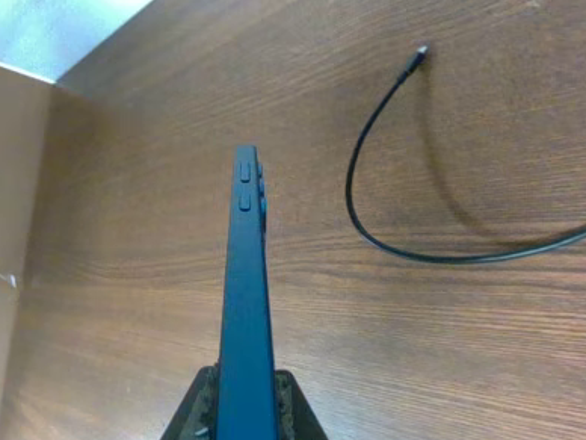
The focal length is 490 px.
How far apart are pixel (23, 15) and pixel (3, 236) in real space, point to point? Answer in a sentence.
It comes to 16.1 inches.
How far apart are pixel (225, 427) and pixel (207, 327) in real space, point to point? Answer in a sentence.
It comes to 16.7 inches.
How far apart are pixel (509, 398) and pixel (582, 365) in real space, point to point? Answer in a sentence.
It comes to 1.7 inches.
